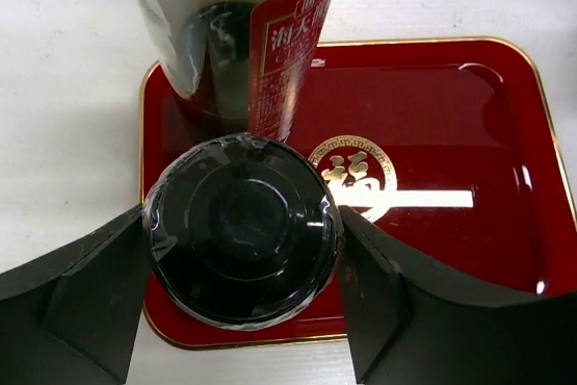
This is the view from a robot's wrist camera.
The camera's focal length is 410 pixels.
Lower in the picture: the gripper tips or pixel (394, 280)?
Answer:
Pixel (394, 280) is lower in the picture.
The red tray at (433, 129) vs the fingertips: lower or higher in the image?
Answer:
The red tray at (433, 129) is higher in the image.
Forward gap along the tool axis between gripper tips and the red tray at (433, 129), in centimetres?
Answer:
Estimated 9.8 centimetres.
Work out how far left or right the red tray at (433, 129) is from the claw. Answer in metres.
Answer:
0.116 metres right, more or less.
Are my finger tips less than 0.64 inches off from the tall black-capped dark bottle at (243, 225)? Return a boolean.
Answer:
False
